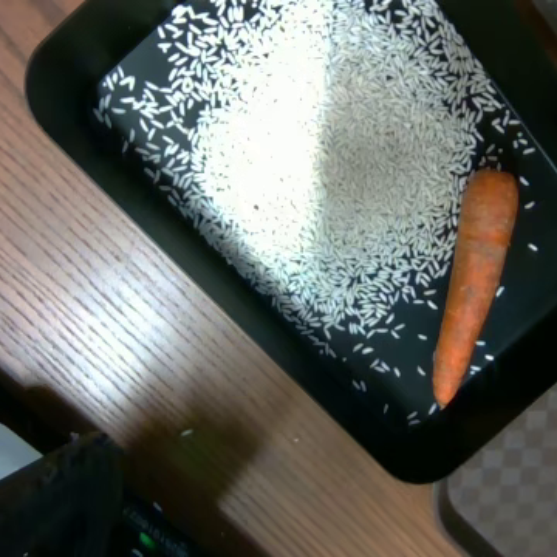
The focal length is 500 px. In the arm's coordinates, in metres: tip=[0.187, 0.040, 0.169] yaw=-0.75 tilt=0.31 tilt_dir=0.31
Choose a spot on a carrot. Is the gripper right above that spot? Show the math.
Carrot: pixel (489, 209)
Where the gripper would land: (296, 281)
Gap right in the picture ≈ 0.094 m
Gap up in the picture ≈ 0.040 m
Picture right, in the arm's axes = (cos(yaw), sin(yaw)) = (cos(-0.75), sin(-0.75)) = (0.732, -0.682)
Picture up, in the arm's axes = (-sin(yaw), cos(yaw)) = (0.682, 0.732)
Move = gap right × picture right + gap up × picture up = 0.094 × (0.732, -0.682) + 0.040 × (0.682, 0.732) = (0.096, -0.035) m
New position = tip + move = (0.187, 0.040) + (0.096, -0.035) = (0.283, 0.005) m
Length of the move = √(0.096² + (-0.035)²) = 0.102 m
Lined up (within 0.02 m)? 0.102 ≥ 0.02, so no
